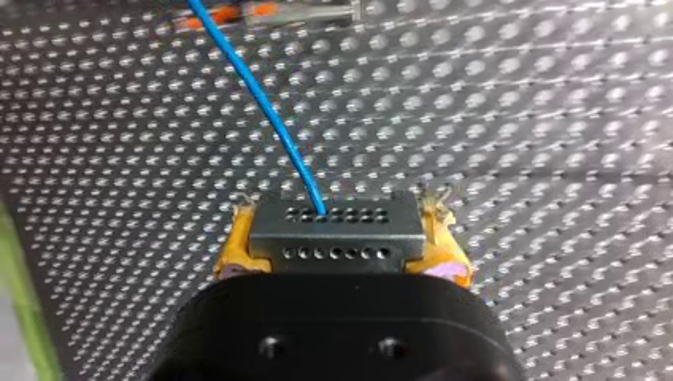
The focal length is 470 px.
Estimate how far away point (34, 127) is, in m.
0.427
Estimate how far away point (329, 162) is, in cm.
35.3
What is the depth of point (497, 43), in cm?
29.0
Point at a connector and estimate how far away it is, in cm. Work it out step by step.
Position in the image: (334, 223)
Edge pixels: (248, 241), (422, 230)
Apparent size = sqrt((422 - 248)^2 + (241 - 230)^2) = 174 px
Real size: about 4.4 cm
Depth = focal length * real size / apparent size = 470 * 4.4 / 174 = 11.9 cm
